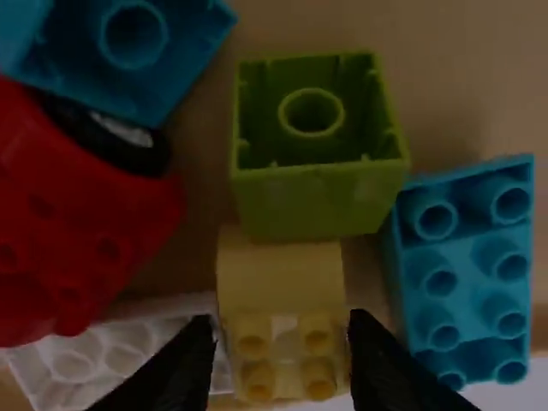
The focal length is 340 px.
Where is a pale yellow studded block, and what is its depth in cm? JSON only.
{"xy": [286, 342], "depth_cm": 8.8}
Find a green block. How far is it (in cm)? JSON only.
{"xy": [317, 192], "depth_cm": 6.4}
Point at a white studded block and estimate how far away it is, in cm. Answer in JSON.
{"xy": [111, 351], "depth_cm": 9.6}
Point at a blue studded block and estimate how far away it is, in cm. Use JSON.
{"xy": [469, 278], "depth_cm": 8.1}
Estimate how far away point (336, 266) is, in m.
0.085
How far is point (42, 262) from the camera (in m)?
0.073
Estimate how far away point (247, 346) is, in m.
0.086
